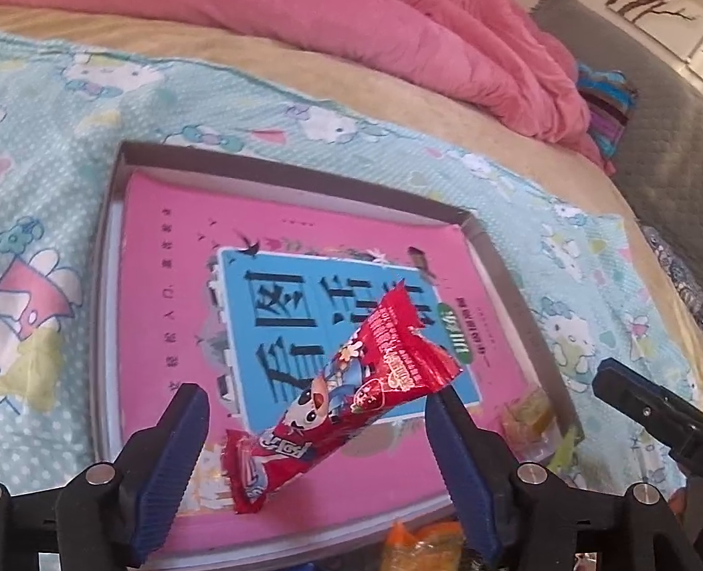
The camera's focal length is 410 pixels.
[INFO] viewer distance to the spot at pixel column 247, row 131: 33.3 cm
[INFO] distance camera to the spot at pixel column 625, row 444: 33.4 cm
[INFO] camera depth of the spot at pixel column 566, row 131: 101.6 cm
[INFO] measured depth of the spot at pixel column 129, row 179: 21.3 cm
[INFO] camera-to-spot at pixel column 254, row 305 distance: 22.4 cm
